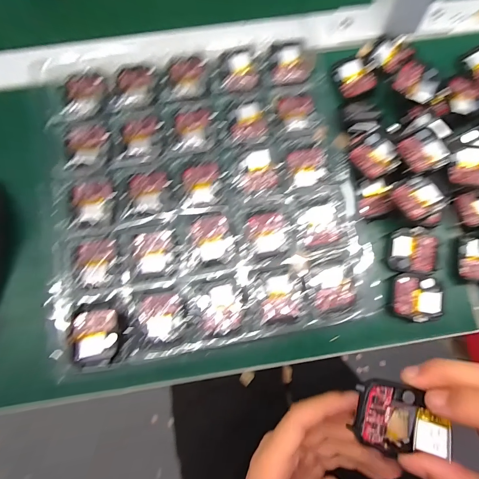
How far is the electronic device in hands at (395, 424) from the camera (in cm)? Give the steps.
Opposite edges: (351, 428), (451, 428)
True size ~ 5.8 cm
Size in the image = 451 - 351 = 100 px
Focal length ~ 280 px
Depth = focal length * true size / size in the image = 280 * 5.8 / 100 = 16.2 cm
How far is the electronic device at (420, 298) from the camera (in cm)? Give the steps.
Opposite edges: (391, 299), (443, 298)
True size ~ 4.4 cm
Size in the image = sqrt((443 - 391)**2 + (299 - 298)**2) = 52 px
Depth = focal length * true size / size in the image = 280 * 4.4 / 52 = 23.7 cm
